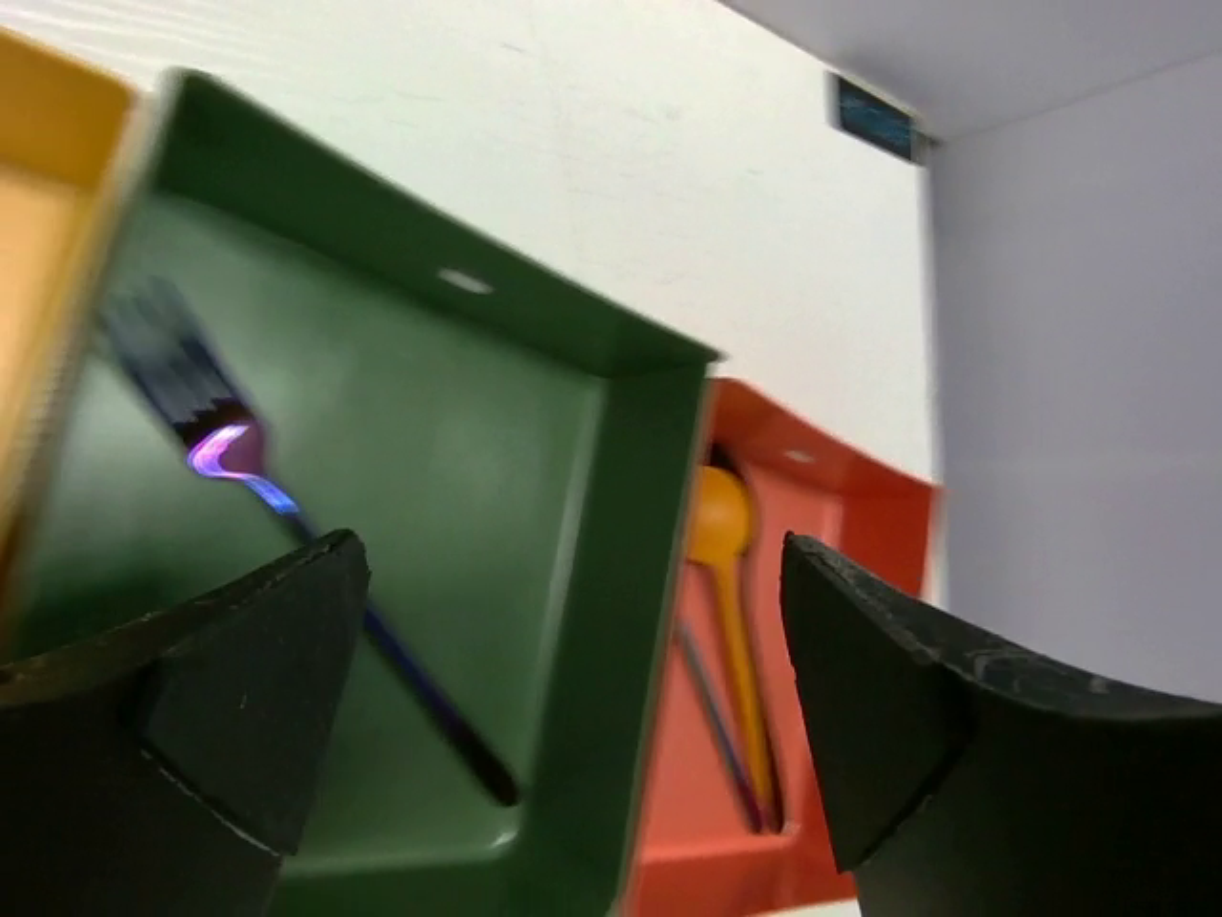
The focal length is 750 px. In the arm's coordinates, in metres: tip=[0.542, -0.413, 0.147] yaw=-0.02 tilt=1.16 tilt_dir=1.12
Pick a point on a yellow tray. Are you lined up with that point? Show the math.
Yellow tray: at (65, 109)
Where the gripper would land if lowered straight down: (324, 546)
Gap right in the picture ~ -0.080 m
Gap up in the picture ~ 0.092 m
Picture right, in the arm's axes = (cos(yaw), sin(yaw)) = (cos(-0.02), sin(-0.02)) = (1.000, -0.020)
Picture up, in the arm's axes = (-sin(yaw), cos(yaw)) = (0.020, 1.000)
Move = gap right * picture right + gap up * picture up = -0.080 * (1.000, -0.020) + 0.092 * (0.020, 1.000) = (-0.078, 0.094) m
New position = tip + move = (0.542, -0.413) + (-0.078, 0.094) = (0.464, -0.319) m
Distance to move = sqrt((-0.078)**2 + 0.094**2) = 0.122 m
Lined up (within 0.02 m)? 0.122 >= 0.02, so no
